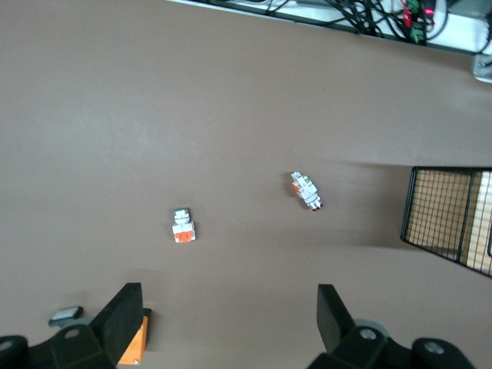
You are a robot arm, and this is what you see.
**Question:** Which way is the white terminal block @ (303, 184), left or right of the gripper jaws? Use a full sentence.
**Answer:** The lateral correction needed for the white terminal block @ (303, 184) is to the right.

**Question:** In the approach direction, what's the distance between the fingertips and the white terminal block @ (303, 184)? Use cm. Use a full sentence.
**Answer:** The along-axis distance from the fingertips to the white terminal block @ (303, 184) works out to 40.3 centimetres.

